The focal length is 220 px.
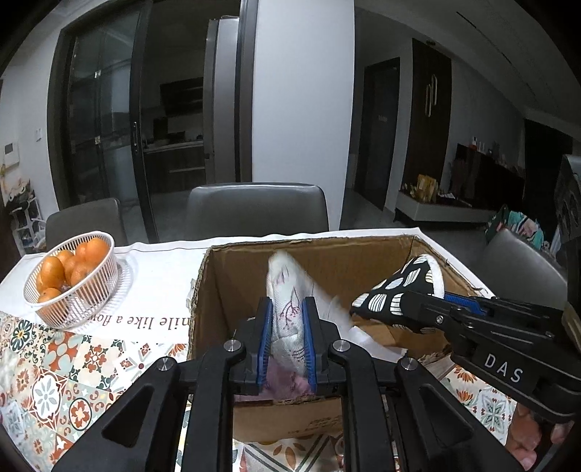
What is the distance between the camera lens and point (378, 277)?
25.5 cm

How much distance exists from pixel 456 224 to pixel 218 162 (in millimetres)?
2859

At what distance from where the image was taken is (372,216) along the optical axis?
261.4cm

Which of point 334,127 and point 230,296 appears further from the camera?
point 334,127

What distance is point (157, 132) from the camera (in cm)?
268.3

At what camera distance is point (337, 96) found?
1071mm

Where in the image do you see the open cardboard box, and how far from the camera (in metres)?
[232,290], 0.226 metres

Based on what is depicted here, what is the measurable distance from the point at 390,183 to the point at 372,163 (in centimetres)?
60.3

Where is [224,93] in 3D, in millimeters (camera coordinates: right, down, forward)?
(-390, -940, 1090)

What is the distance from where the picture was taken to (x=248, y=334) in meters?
0.085

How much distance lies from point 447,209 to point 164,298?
106.14 inches

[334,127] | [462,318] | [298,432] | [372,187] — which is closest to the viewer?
[462,318]

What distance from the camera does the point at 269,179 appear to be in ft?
4.204

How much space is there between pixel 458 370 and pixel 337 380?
1.012ft

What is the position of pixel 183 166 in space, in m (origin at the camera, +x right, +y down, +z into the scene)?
(-1.488, -1.148, 2.778)

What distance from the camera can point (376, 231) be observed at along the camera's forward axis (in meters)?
0.575

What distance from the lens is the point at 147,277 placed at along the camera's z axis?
38.0 cm

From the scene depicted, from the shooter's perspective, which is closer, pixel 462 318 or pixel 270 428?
pixel 462 318
